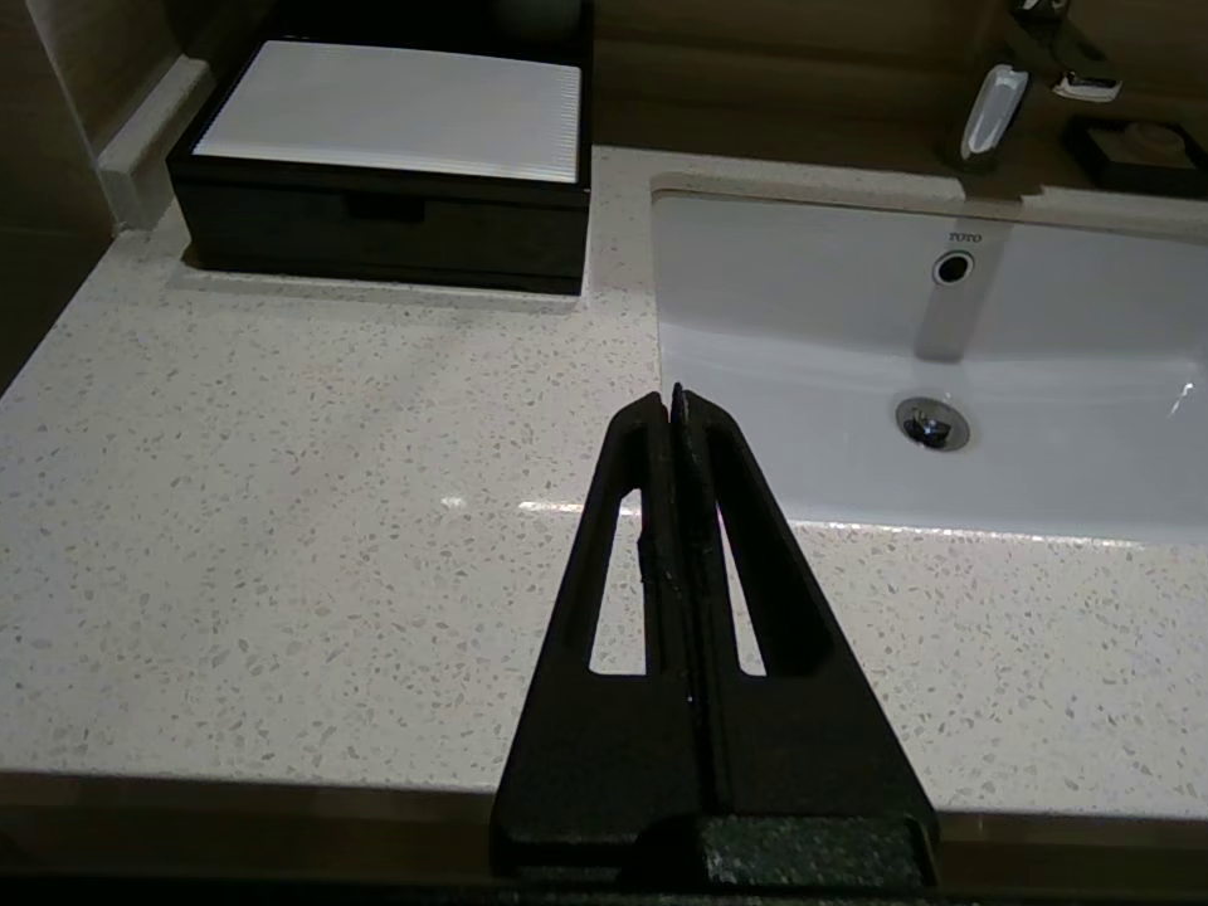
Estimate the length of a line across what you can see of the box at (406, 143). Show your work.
Real size ≈ 21.5 cm
Endpoints: (180, 139), (592, 148)
Size in pixels = √((592 - 180)² + (148 - 139)²) = 412 px
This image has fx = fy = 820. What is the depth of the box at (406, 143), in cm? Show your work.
Depth = focal length · real size / size in pixels = 820 · 21.5 / 412 = 42.8 cm
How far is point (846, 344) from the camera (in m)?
0.657
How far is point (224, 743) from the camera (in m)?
0.288
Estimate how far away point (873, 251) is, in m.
0.608
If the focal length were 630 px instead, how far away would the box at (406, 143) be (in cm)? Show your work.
Depth = focal length · real size / size in pixels = 630 · 21.5 / 412 = 32.9 cm
